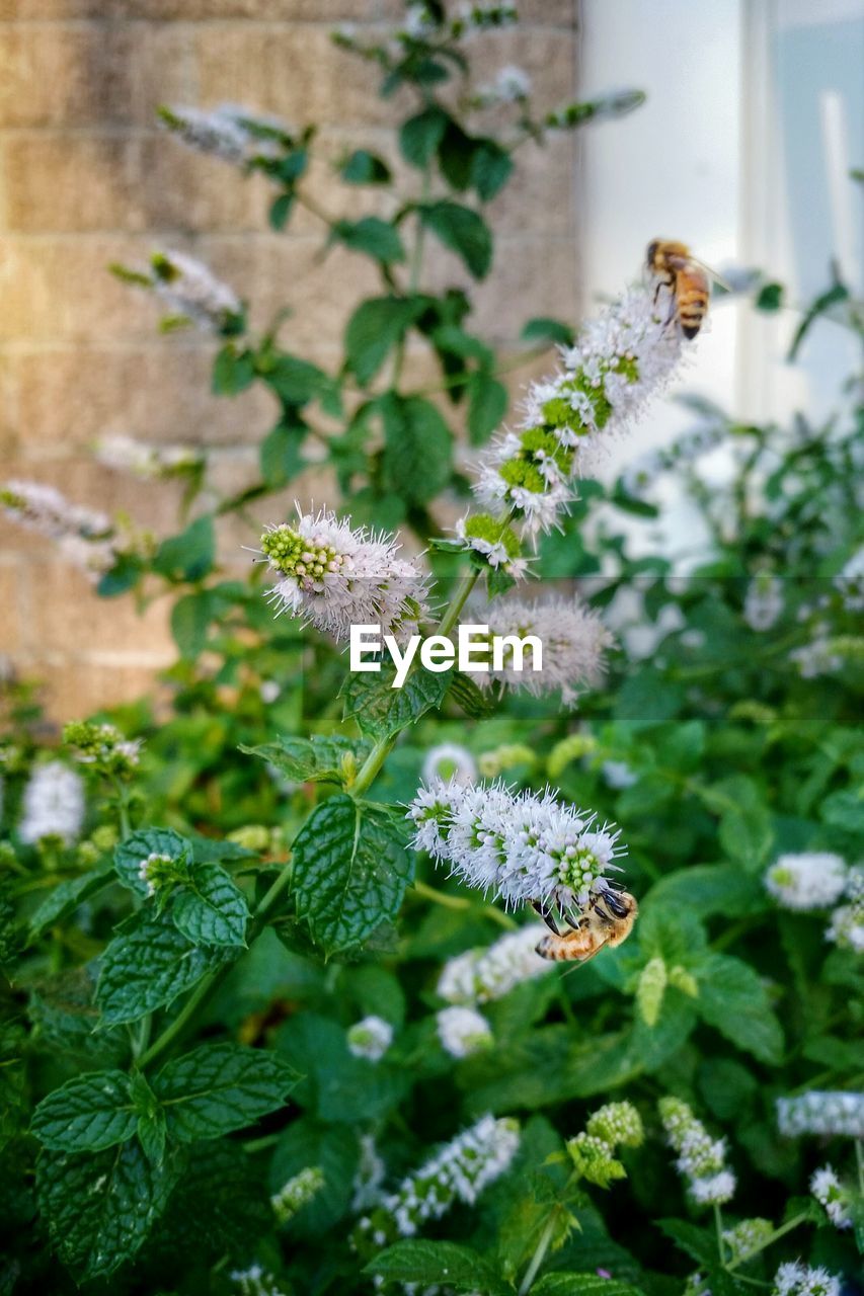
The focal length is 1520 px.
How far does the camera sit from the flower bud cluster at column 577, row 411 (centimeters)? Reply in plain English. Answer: The flower bud cluster at column 577, row 411 sits 25.4 centimeters from the camera.
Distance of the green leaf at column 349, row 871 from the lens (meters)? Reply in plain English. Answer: Looking through the camera, the green leaf at column 349, row 871 is about 0.245 meters away.
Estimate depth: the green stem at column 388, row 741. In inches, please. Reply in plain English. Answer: The green stem at column 388, row 741 appears at a camera distance of 9.9 inches.
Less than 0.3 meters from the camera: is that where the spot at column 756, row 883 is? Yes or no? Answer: no
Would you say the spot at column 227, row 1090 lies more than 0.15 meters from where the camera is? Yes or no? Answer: yes
